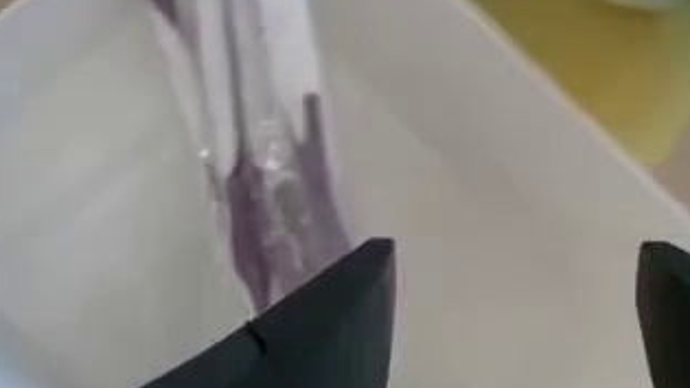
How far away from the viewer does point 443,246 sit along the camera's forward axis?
0.242m

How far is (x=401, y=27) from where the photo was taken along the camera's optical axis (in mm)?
194

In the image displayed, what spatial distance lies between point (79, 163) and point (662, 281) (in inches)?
7.09

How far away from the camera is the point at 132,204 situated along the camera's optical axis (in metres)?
0.224

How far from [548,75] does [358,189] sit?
3.49 inches

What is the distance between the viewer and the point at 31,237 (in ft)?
0.719

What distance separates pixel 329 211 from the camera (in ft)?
0.612

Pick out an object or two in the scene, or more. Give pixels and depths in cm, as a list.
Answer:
- white bin (7, 163): 22.0 cm
- purple handle (248, 115): 18.1 cm

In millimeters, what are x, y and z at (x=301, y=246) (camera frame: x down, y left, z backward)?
(13, 10, -188)

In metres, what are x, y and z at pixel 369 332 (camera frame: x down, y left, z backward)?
(0.016, -0.003, -0.086)

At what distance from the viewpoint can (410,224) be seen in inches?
9.43

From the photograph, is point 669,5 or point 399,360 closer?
point 399,360

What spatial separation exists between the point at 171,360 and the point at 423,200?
92 mm

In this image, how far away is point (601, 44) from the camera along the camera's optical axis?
0.266 m

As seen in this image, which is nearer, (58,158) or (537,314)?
(58,158)

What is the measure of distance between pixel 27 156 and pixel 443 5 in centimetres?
13.0

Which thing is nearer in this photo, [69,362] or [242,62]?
[242,62]

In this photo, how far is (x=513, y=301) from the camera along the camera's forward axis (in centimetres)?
24.7
